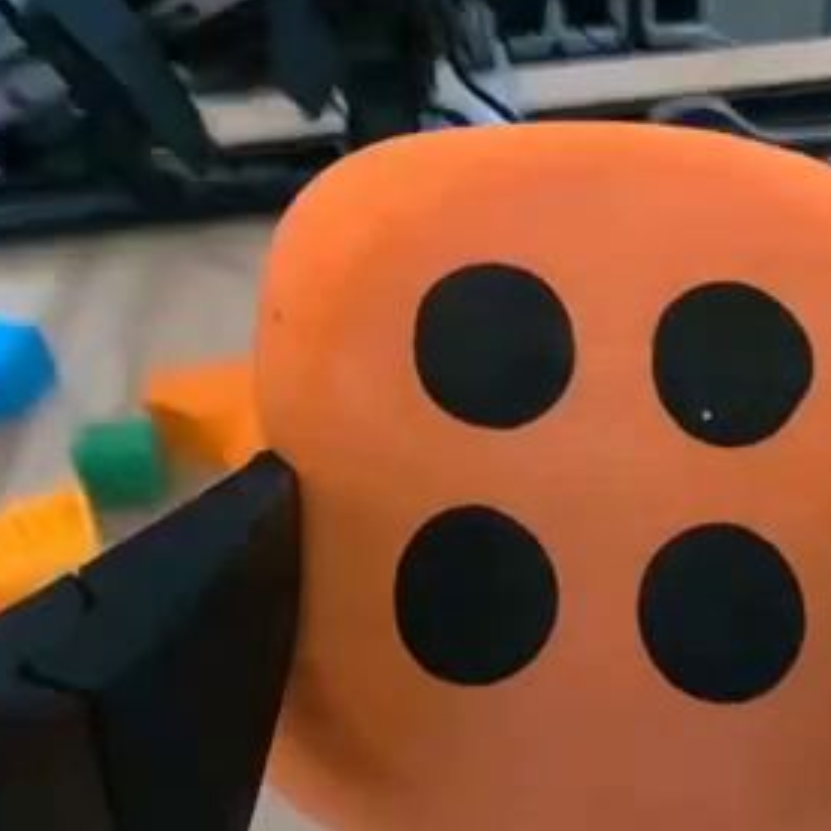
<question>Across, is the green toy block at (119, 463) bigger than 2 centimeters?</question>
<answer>yes</answer>
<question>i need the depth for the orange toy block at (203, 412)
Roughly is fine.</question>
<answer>about 40 centimeters</answer>
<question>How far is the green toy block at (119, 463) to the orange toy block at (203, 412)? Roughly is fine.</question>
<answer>about 4 centimeters</answer>
